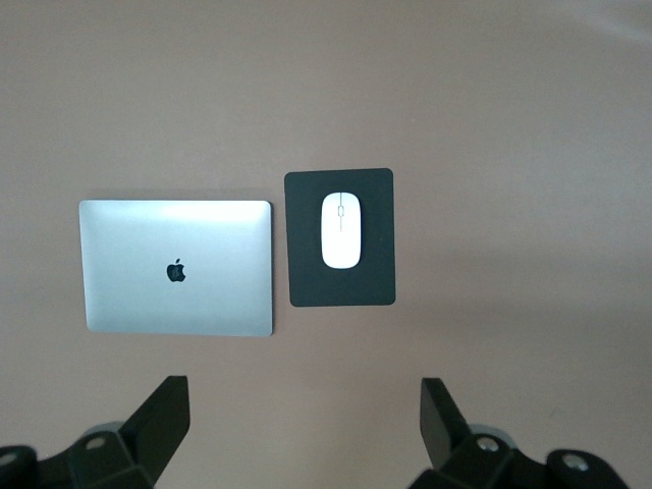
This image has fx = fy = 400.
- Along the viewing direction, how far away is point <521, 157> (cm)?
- 58.2 cm
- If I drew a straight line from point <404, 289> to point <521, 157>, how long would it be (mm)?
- 262 mm
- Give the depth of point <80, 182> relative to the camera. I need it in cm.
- 61.9 cm
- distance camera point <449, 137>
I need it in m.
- 0.584 m
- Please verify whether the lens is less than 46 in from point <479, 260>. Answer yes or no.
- yes
